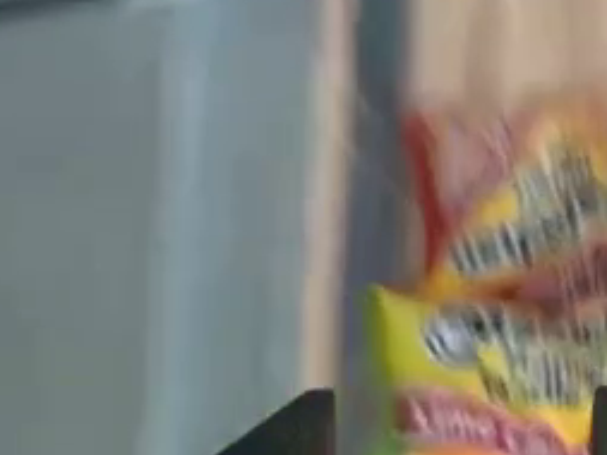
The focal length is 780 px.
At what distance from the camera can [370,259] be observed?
0.357 m

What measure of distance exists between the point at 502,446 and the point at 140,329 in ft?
4.000

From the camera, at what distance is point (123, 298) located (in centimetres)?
143.8

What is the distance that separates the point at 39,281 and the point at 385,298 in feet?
4.610

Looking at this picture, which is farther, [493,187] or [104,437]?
[104,437]

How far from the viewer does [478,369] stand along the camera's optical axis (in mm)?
237

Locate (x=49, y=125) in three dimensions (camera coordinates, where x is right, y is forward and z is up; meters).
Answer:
(-0.508, 1.675, 0.203)

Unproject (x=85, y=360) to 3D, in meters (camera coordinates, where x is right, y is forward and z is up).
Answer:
(-0.387, 1.443, -0.242)

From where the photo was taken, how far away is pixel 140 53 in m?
1.614

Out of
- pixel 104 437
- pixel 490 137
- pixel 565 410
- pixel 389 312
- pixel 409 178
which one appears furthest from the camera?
pixel 104 437

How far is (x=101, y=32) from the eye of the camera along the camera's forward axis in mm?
1688

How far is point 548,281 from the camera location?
246 mm

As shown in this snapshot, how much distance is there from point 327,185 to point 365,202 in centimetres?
2.1

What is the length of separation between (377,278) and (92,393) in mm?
1164

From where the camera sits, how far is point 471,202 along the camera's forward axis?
0.271 m

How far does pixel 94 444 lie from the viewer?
137.6 centimetres

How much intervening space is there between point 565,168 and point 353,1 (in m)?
0.190

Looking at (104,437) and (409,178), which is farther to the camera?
(104,437)

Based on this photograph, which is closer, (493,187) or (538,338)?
(538,338)

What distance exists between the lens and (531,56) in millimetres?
358

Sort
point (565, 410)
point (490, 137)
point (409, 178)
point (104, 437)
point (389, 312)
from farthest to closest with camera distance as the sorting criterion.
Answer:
point (104, 437), point (409, 178), point (490, 137), point (389, 312), point (565, 410)

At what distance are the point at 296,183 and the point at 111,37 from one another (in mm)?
1375

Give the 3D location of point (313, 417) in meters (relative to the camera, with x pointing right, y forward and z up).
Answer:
(0.001, 0.093, -0.023)
